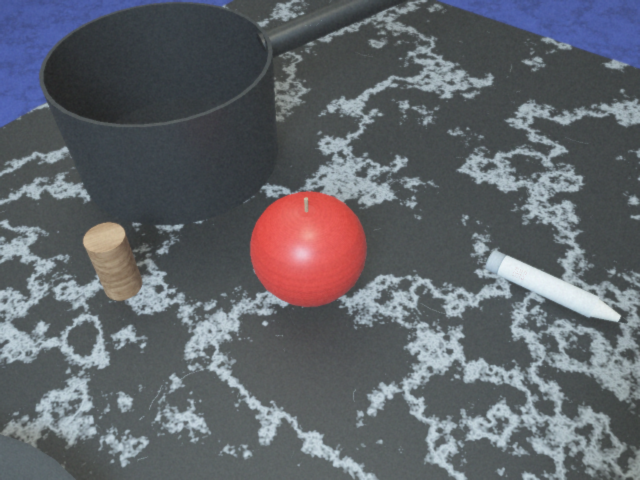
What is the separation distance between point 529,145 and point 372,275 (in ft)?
0.655

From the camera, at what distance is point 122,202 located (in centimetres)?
46.7

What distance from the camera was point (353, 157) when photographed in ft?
1.734

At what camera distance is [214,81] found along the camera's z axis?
1.866ft

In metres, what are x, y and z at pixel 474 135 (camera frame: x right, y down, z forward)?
(0.134, -0.091, 0.545)

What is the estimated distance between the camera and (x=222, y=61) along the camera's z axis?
0.550 metres

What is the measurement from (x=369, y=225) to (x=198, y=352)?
16.0 centimetres

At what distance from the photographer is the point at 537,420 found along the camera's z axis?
0.365 metres

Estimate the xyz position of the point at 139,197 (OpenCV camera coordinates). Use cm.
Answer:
(-13.2, -3.1, 45.7)

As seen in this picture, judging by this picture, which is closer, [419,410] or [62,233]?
[419,410]

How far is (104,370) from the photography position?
1.293 ft

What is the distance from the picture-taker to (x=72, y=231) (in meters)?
0.477

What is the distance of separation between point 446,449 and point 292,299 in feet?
0.416

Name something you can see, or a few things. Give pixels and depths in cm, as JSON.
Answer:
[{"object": "marker", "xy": [551, 287], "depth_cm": 41.4}, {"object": "pot", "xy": [171, 84], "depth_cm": 57.3}]

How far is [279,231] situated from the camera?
38.2 centimetres

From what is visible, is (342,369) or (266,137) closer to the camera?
(342,369)

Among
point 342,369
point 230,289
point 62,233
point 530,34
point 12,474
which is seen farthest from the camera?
point 530,34

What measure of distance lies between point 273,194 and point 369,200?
0.251 feet
